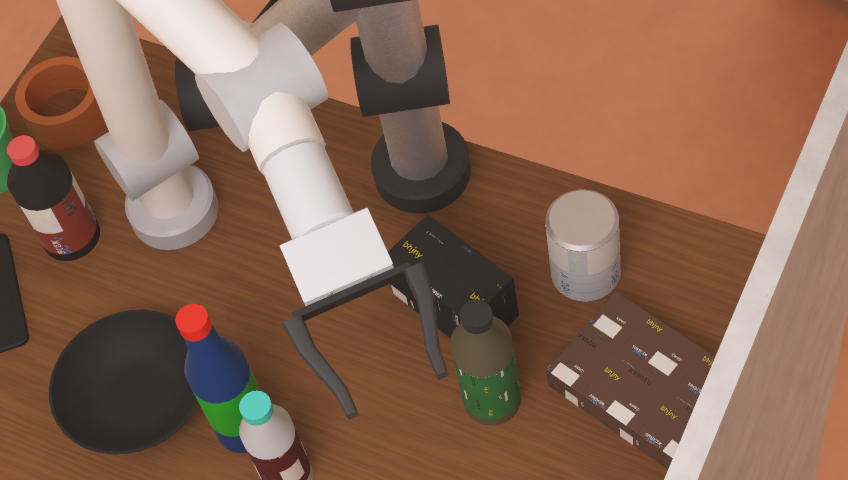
How far off is the bottle at (215, 374) from whoever took this picture, in feet? Just the number. Answer: 5.1
So how far away from us is the bowl at (123, 383) in this picture, in feet? Just the number. Answer: 5.7
camera-to-surface at (620, 334) minus camera-to-surface at (833, 120), in feet? Just the number. Answer: 1.5
Looking at this photo, what's the depth of the box at (452, 275), in feet? Just the number. Answer: 5.5
Roughly how far is the surface at (431, 200) from the bottle at (215, 374) in the actual scene, in feet? Just the number. Answer: 1.2
